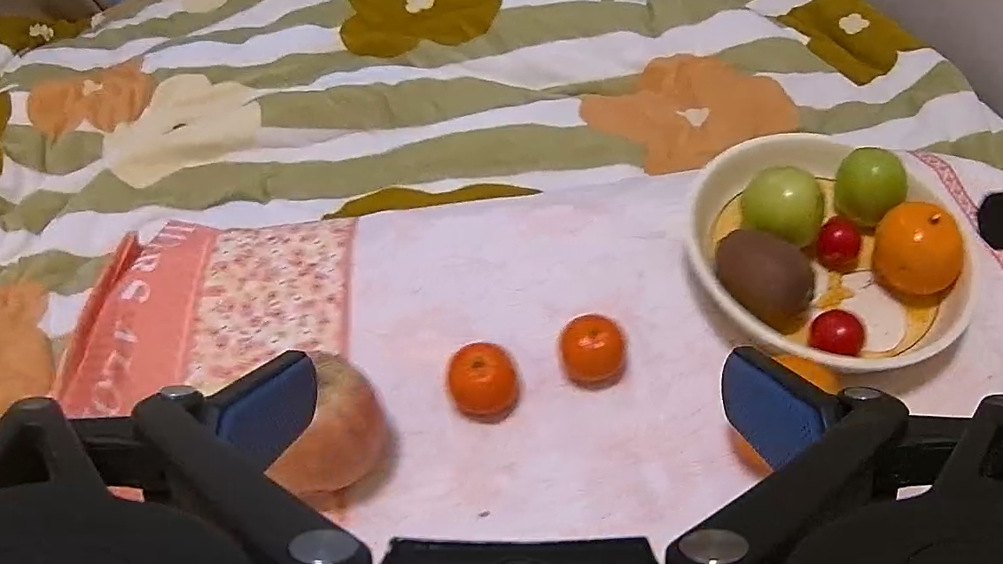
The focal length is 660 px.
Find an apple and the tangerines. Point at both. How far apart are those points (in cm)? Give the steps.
Apple: at (341, 434), depth ≈ 27.6 cm
Tangerines: at (483, 379), depth ≈ 32.5 cm
Gap across the image ≈ 6.3 cm
Depth gap = 32.5 − 27.6 = 4.9 cm
Distance = √(gap across the image² + depth gap²) = √(6.3² + 4.9²) = 8.0 cm
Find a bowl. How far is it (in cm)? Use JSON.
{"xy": [886, 364], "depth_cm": 30.1}
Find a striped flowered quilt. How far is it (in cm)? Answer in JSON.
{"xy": [443, 89], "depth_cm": 86.1}
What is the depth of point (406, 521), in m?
0.29
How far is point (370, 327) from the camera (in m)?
0.38
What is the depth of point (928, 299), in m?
0.36
